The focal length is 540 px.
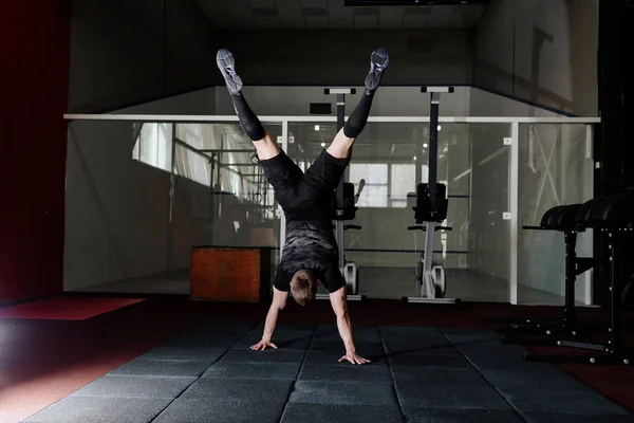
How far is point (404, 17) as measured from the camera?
354 inches

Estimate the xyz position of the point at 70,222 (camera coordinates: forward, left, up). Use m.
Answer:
(6.89, 3.14, -0.14)

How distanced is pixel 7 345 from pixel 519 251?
19.2 ft

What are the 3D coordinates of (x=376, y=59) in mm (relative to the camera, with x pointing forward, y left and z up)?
(3652, -403, 1024)

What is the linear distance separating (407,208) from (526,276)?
188cm

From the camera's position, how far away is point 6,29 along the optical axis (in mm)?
5457

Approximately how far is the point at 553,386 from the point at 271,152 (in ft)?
7.78

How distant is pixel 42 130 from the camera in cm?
627

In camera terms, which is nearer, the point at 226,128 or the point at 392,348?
the point at 392,348

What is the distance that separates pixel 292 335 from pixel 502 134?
424cm

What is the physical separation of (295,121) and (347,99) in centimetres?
263

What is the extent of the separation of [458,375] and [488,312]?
2957mm

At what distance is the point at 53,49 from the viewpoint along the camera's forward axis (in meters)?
6.39

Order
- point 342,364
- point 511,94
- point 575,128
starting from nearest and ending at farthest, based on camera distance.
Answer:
point 342,364 < point 575,128 < point 511,94

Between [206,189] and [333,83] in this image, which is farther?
[333,83]

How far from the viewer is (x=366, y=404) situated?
2.61m

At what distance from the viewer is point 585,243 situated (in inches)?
253

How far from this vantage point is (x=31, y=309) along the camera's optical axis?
5570 mm

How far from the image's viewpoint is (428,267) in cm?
633

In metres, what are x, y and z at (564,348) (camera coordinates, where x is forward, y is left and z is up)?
(4.05, -1.86, -1.03)

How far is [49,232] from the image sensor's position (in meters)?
6.43

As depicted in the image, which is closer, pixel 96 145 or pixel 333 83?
pixel 96 145

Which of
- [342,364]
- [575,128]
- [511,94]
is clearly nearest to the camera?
[342,364]
